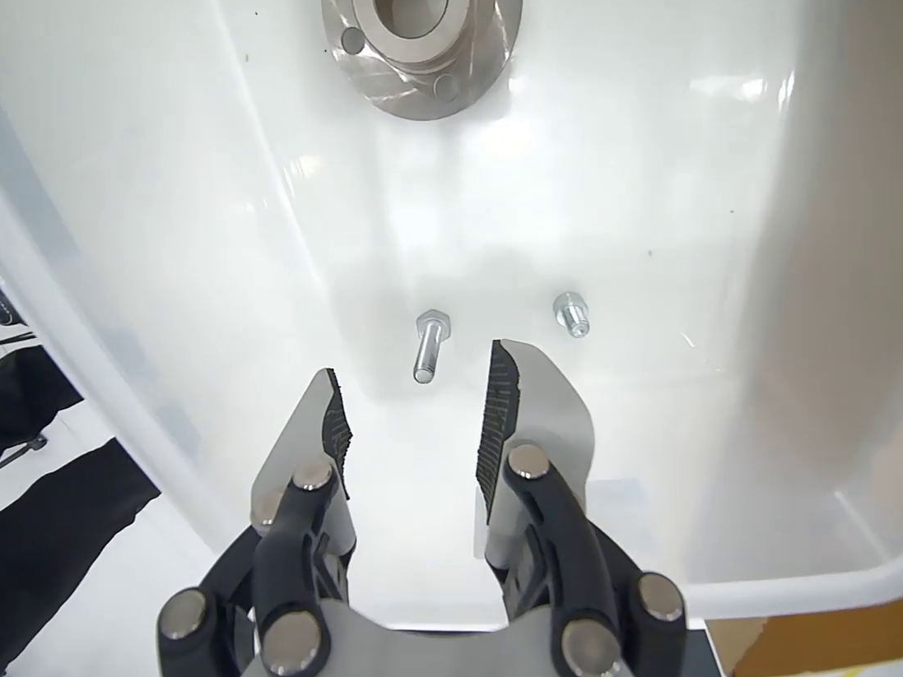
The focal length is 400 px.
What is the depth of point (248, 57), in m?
0.122
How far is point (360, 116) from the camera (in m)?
0.129
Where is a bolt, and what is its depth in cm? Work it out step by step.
Position in the image: (430, 342)
Endpoints: (429, 381), (434, 310)
Apparent span = √((434 − 429)² + (381 − 310)²) = 71 px
True span ≈ 3.0 cm
Distance from the camera = focal length × true span / apparent span = 400 × 3.0 / 71 = 16.9 cm
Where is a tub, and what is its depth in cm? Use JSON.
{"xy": [844, 586], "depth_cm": 10.0}
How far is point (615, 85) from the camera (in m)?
0.116
